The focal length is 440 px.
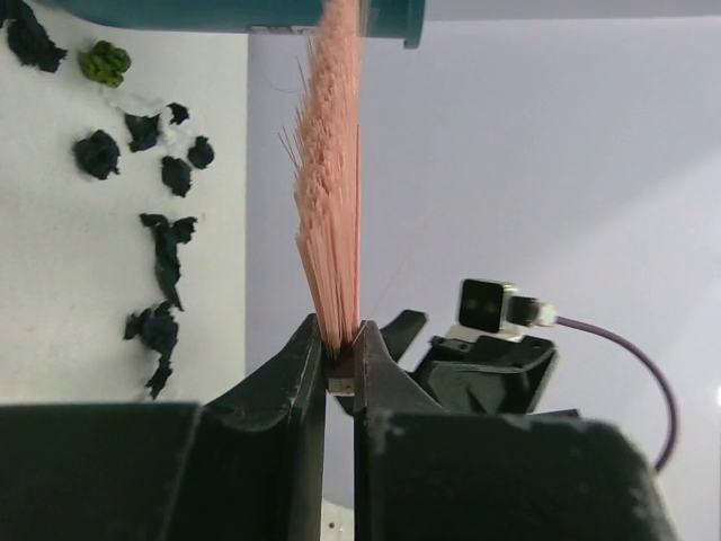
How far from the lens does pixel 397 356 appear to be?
0.334 metres

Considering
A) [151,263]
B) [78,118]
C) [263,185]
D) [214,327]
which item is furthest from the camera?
[263,185]

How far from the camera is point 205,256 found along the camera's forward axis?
0.617 metres

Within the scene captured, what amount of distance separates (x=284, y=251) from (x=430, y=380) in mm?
633

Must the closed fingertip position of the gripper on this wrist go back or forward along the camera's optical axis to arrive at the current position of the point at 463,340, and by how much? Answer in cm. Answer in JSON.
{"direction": "forward", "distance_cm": 21.0}

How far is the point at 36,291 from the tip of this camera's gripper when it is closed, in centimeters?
28.0

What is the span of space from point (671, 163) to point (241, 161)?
29.88 inches

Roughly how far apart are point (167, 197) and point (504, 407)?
0.422 metres

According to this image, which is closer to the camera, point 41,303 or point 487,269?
point 41,303

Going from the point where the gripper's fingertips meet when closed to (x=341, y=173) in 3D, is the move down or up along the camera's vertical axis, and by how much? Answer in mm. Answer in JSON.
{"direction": "up", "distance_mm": 45}

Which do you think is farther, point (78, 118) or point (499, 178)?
point (499, 178)

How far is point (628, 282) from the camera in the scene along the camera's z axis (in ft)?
2.581

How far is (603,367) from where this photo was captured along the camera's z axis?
790 mm

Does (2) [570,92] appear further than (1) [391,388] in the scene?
Yes

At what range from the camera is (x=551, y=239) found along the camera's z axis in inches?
31.27

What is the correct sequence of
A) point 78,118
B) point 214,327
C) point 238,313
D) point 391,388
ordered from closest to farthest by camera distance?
point 391,388 < point 78,118 < point 214,327 < point 238,313

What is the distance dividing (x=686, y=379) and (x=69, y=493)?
0.981 metres

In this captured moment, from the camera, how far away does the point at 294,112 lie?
820mm

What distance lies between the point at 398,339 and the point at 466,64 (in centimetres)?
65.7

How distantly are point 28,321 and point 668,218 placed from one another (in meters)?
0.926

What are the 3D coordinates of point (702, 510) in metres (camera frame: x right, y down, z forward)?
(0.613, 0.417, 0.782)

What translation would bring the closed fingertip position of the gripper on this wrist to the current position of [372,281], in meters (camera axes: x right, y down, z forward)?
(0.031, -0.007, 0.664)

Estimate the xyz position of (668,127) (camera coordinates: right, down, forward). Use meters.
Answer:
(0.552, -0.262, 0.778)

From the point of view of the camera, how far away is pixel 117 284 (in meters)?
0.413

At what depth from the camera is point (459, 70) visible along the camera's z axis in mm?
801

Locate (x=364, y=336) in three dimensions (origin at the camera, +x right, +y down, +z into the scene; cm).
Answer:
(0.2, 1.7, 12.2)

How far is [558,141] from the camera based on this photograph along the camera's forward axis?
79.1 cm
